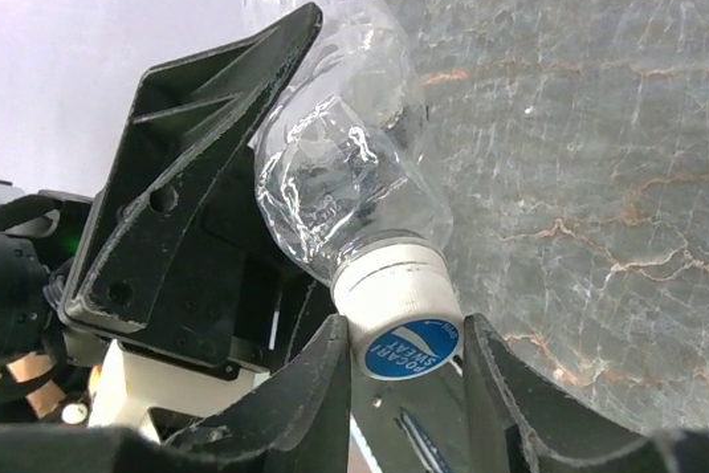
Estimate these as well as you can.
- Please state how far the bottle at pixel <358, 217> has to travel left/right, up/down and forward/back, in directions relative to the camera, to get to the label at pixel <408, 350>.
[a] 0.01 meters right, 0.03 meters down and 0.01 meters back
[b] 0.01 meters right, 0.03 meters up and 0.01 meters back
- a
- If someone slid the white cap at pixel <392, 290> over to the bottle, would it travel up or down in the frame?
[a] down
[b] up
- b
